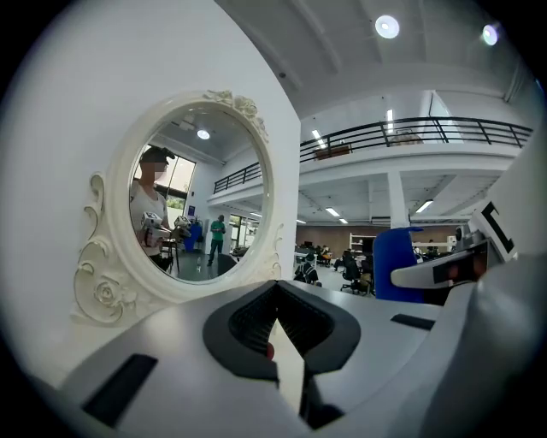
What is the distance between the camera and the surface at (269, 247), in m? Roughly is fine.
Depth: 0.50 metres.
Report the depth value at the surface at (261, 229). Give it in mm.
Close to 502 millimetres.
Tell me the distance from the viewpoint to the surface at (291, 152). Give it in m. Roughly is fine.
That's 0.73 metres.
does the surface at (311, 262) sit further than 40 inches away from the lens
yes
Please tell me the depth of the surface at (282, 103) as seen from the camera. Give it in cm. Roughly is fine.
Somewhere near 67 centimetres.
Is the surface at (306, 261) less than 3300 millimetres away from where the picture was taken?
yes
